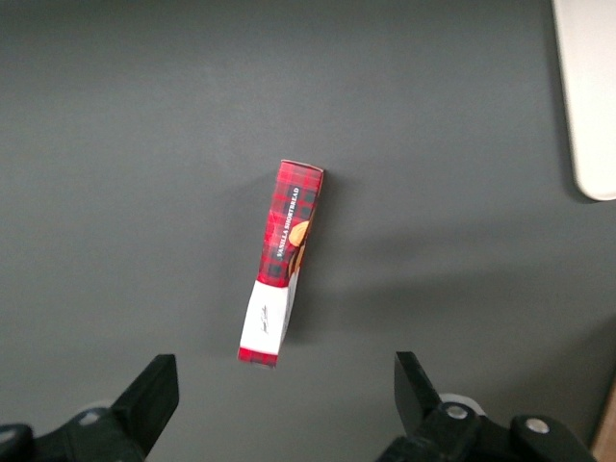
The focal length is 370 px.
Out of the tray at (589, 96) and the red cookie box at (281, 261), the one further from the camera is the tray.
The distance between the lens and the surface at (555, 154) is 435 millimeters.
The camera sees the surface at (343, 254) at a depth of 462 millimeters.
